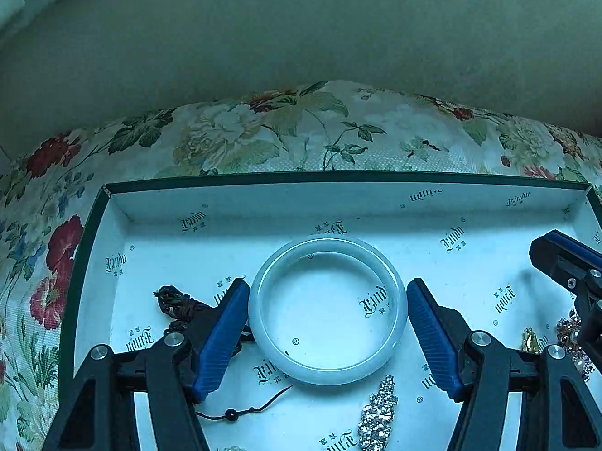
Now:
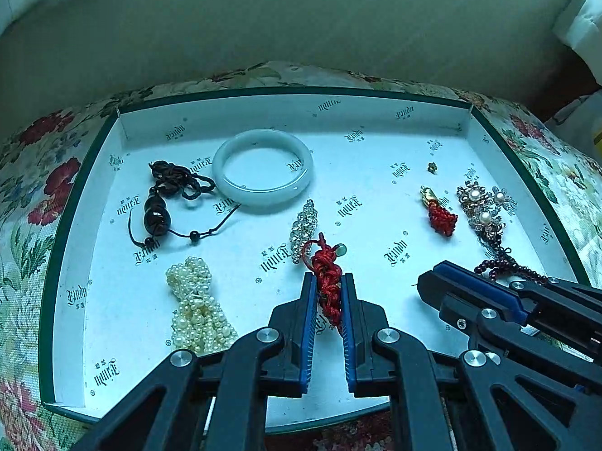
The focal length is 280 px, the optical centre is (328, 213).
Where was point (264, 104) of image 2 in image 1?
[328, 193]
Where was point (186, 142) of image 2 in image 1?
[211, 239]
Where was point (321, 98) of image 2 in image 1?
[416, 185]
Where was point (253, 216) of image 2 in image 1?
[311, 395]
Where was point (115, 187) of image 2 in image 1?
[119, 307]
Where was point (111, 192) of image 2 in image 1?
[115, 314]
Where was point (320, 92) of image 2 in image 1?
[416, 177]
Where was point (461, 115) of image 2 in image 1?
[574, 196]
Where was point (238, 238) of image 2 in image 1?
[290, 418]
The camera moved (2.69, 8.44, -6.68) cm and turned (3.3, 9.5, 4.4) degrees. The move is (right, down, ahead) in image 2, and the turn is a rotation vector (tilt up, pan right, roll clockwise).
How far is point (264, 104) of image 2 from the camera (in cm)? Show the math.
Match in image 1: (328, 193)
Lens distortion: too large to triangulate
Depth by eye ≈ 20.3 cm
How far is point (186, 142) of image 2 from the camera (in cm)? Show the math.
Match in image 1: (211, 239)
Lens distortion: too large to triangulate
Depth by eye ≈ 19.6 cm
